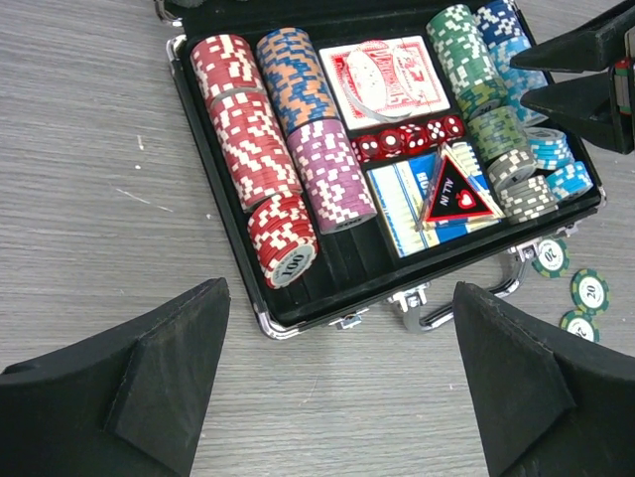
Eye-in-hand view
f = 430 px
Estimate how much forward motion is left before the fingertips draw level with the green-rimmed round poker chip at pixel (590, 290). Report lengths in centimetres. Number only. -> 11.9
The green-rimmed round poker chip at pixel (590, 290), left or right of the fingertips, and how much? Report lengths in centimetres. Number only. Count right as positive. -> 21.3
